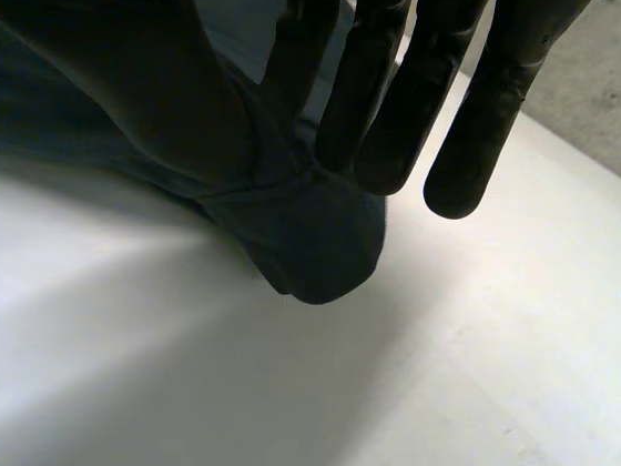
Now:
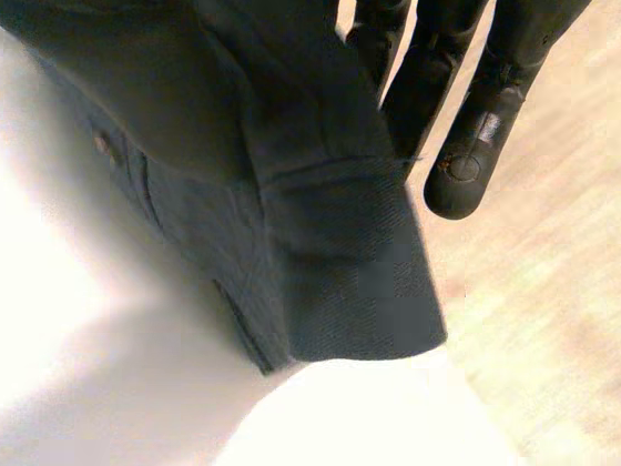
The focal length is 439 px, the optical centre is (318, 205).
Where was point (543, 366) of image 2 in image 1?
out of view
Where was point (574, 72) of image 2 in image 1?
out of view
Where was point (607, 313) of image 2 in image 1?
out of view
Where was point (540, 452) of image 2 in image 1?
out of view
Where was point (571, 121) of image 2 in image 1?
out of view
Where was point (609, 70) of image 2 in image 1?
out of view
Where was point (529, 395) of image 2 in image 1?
out of view
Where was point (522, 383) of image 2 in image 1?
out of view
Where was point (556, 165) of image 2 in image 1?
out of view
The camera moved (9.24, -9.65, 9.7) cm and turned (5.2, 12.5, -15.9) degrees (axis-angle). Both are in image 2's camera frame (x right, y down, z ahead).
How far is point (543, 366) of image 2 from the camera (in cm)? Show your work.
In image 1: out of view, so can't triangulate
Depth ≈ 50.0 cm
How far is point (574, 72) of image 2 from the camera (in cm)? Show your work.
In image 1: out of view, so can't triangulate
Depth ≈ 49.1 cm
